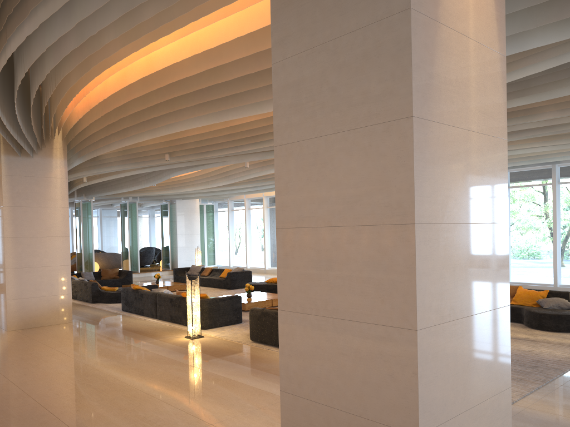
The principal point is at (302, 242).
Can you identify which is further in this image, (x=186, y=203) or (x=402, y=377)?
(x=186, y=203)

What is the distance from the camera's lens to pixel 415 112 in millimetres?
2883

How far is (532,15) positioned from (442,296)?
113 inches

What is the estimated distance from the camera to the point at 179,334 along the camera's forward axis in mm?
9106

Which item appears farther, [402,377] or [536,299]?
[536,299]

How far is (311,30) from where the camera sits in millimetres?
3440

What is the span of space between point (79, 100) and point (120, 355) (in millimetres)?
4079

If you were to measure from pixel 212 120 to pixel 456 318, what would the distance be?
5.34 meters

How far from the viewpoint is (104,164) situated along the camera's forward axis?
12305 mm

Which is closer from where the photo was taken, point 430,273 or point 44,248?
point 430,273

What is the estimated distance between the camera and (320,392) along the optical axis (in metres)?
3.48

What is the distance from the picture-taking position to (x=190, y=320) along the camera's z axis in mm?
8771

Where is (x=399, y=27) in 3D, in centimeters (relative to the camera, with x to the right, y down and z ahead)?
(57, -127, 291)

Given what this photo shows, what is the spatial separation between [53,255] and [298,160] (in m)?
8.70

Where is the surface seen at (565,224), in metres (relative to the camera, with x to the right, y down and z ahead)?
(7.11, -0.48, 13.31)

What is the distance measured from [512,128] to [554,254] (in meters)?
6.24

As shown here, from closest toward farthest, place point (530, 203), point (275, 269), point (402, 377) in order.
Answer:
point (402, 377)
point (530, 203)
point (275, 269)

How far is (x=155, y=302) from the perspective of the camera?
10790 mm

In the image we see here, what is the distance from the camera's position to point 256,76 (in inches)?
243

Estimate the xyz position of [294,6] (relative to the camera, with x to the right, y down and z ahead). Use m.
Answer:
(-0.05, -1.70, 3.55)

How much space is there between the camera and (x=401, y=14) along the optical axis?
290cm

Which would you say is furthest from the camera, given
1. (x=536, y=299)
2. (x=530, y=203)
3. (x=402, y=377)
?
(x=530, y=203)

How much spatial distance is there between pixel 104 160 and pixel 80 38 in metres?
8.03
